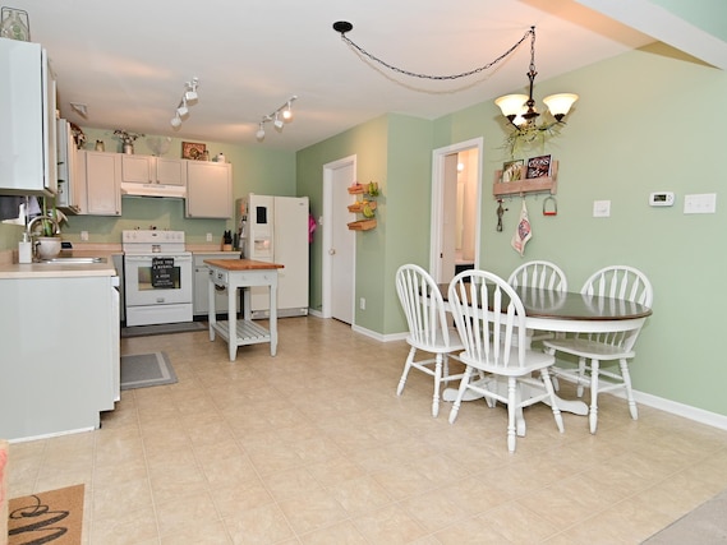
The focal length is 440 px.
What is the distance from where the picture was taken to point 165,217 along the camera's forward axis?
19.0 feet

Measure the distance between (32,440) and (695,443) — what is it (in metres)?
3.61

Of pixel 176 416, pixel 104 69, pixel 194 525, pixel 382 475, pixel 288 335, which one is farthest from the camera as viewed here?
pixel 288 335

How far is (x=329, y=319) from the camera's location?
19.1 ft

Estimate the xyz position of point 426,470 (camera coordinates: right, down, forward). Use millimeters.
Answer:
(299, 955, 2131)

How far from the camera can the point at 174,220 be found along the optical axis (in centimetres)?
584

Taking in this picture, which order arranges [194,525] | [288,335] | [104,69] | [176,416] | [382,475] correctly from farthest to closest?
[288,335], [104,69], [176,416], [382,475], [194,525]

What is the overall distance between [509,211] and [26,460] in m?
3.77

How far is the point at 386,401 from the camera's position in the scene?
2995 mm

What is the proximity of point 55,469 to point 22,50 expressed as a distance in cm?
209

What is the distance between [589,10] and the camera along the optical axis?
253cm

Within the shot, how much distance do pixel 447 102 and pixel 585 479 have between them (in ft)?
11.0

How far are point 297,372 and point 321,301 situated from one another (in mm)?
2434

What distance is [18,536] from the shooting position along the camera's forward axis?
156cm

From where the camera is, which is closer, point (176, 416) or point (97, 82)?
point (176, 416)

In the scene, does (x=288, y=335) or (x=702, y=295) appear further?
(x=288, y=335)

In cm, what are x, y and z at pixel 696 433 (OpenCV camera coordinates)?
(192, 93, 262)

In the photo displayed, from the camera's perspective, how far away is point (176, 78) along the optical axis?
139 inches

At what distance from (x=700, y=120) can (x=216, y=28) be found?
3039mm

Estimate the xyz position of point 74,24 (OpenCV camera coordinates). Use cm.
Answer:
(-179, -154, 265)

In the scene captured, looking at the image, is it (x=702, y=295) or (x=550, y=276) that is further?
(x=550, y=276)

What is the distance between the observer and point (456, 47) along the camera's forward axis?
3.01 meters

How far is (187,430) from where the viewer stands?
8.14 ft
